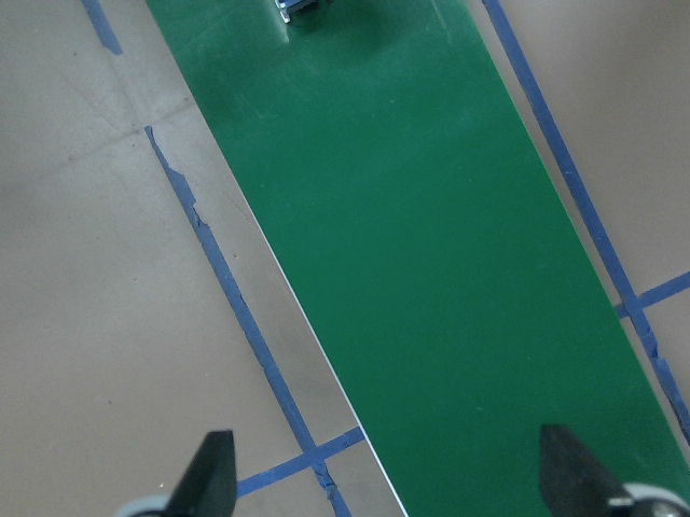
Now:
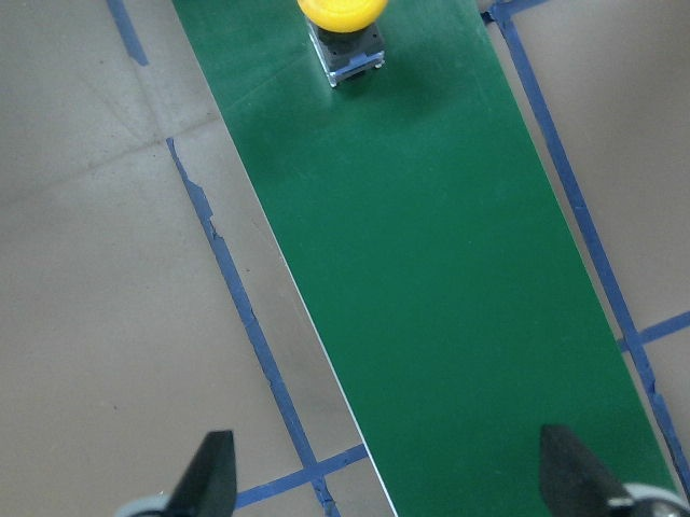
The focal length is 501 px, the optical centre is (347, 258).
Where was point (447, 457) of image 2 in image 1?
[443, 431]
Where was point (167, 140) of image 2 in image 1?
[146, 129]
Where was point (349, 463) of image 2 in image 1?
[349, 446]
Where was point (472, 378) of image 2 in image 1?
[464, 349]
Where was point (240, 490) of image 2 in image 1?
[241, 479]
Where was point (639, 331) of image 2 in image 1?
[639, 295]
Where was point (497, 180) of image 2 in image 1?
[478, 144]
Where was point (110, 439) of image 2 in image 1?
[107, 434]
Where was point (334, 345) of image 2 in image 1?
[321, 322]
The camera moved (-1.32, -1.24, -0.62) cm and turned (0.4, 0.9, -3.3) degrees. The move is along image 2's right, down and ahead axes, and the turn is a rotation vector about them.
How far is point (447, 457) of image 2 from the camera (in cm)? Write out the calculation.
Match in image 1: (443, 431)
Lens distortion: small
With the camera's turn undone = (443, 431) rotated by (-0.4, -0.9, 3.3) degrees = (425, 439)
Parallax in x = 425 - 447 = -22 px
Pixels from centre = 425 - 347 = 78 px
Depth = (focal length * move right - pixels from centre * move ahead) / parallax = (501 * (-1.32) - 78 * (-0.62)) / (-22) = (-661.32 - (-48.36)) / (-22) = -612.96 / (-22) = 27.9 cm
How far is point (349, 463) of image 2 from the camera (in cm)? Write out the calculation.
Match in image 1: (349, 446)
Lens distortion: small
With the camera's turn undone = (349, 446) rotated by (-0.4, -0.9, 3.3) degrees = (330, 450)
Parallax in x = 330 - 349 = -19 px
Pixels from centre = 330 - 347 = -17 px
Depth = (focal length * move right - pixels from centre * move ahead) / parallax = (501 * (-1.32) - (-17) * (-0.62)) / (-19) = (-661.32 - 10.54) / (-19) = -671.86 / (-19) = 35.4 cm
